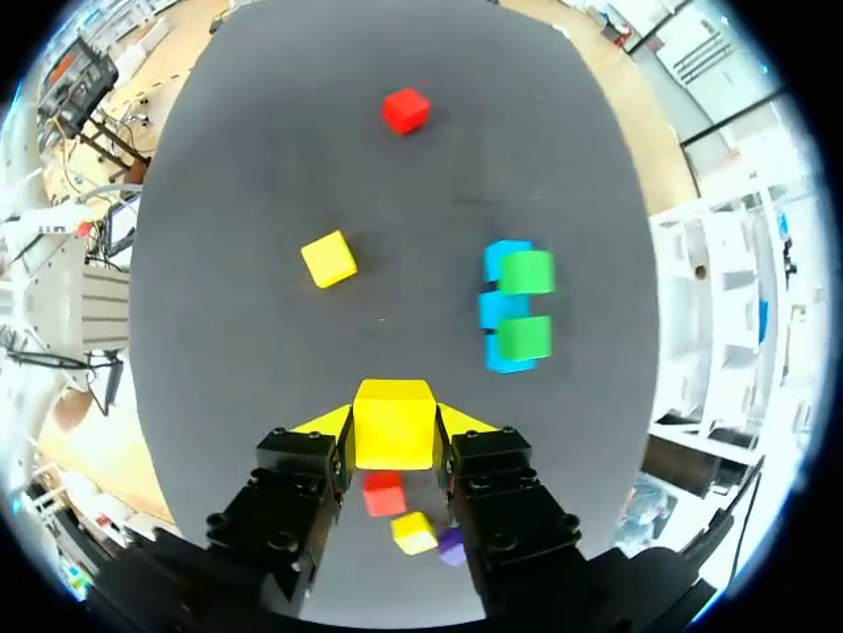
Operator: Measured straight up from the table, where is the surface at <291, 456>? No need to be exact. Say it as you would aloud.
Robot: one hundred fifty-four millimetres
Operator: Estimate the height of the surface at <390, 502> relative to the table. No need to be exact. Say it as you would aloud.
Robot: thirty millimetres
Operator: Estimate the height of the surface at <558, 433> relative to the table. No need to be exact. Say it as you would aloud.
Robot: zero millimetres
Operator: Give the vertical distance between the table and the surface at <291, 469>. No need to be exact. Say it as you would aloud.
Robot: one hundred fifty-three millimetres
